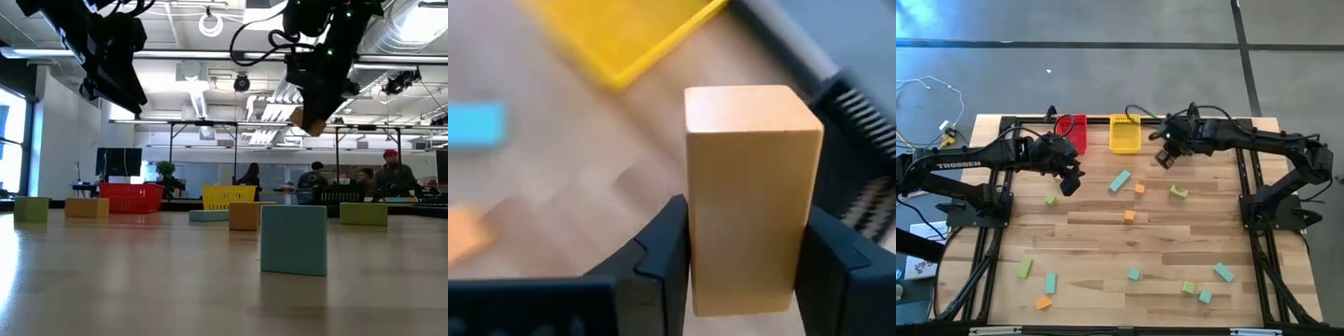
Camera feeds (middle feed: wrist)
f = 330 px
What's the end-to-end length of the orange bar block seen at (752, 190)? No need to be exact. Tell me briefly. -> around 7 centimetres
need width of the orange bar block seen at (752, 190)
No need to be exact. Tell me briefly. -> roughly 3 centimetres
